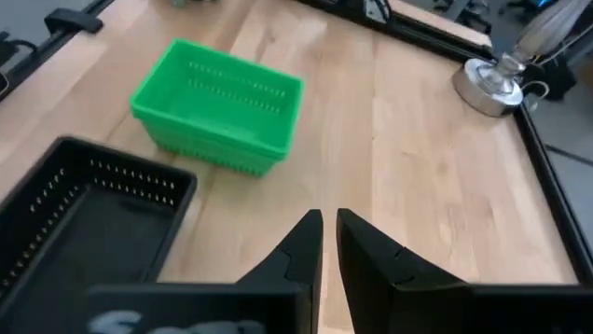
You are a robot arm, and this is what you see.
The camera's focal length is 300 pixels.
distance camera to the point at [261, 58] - 45.9 cm.
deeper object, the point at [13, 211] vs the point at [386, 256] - The point at [13, 211].
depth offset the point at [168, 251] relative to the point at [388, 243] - 14.8 cm.
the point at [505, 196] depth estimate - 43.6 cm.
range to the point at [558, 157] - 202.7 cm.
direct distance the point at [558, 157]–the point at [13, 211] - 269.3 cm.
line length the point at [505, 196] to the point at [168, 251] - 45.5 cm.
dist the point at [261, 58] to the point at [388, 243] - 43.2 cm.
